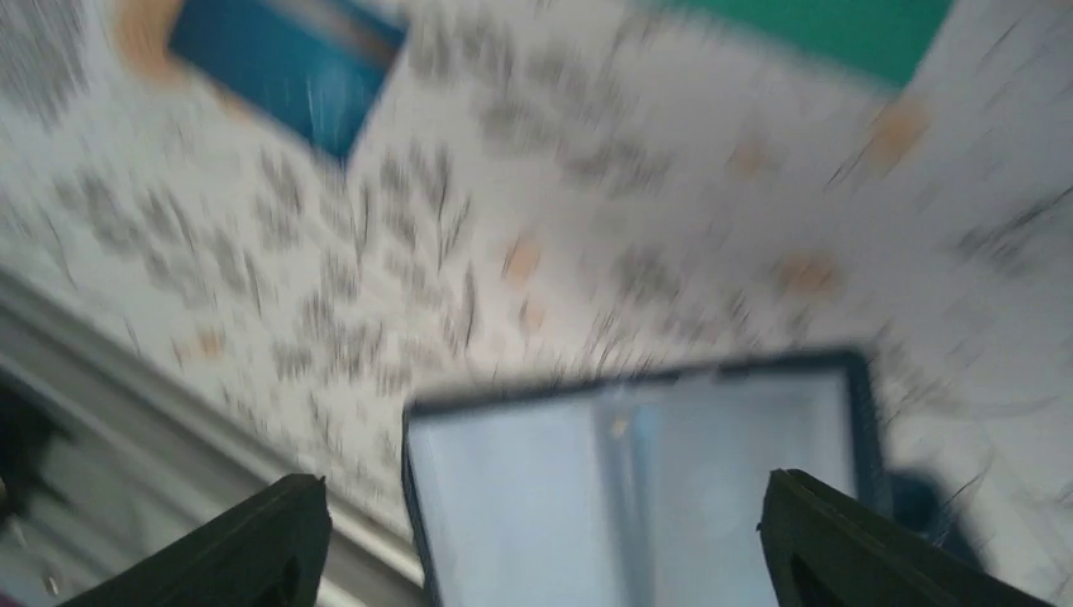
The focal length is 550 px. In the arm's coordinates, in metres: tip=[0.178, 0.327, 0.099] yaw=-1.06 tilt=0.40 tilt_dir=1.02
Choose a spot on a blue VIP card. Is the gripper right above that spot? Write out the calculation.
Blue VIP card: pixel (303, 53)
Spot straight below the gripper: (607, 386)
Error right in the image ≈ -0.104 m
Error up in the image ≈ 0.115 m
Image right, in the arm's axes = (cos(yaw), sin(yaw)) = (cos(-1.06), sin(-1.06)) = (0.489, -0.872)
Image up, in the arm's axes = (-sin(yaw), cos(yaw)) = (0.872, 0.489)
Move = error right · image right + error up · image up = -0.104 · (0.489, -0.872) + 0.115 · (0.872, 0.489) = (0.049, 0.147) m
Target = tip + move = (0.178, 0.327) + (0.049, 0.147) = (0.227, 0.474) m
Distance to move = √(0.049² + 0.147²) = 0.155 m
Lined up (within 0.02 m)? 0.155 ≥ 0.02, so no
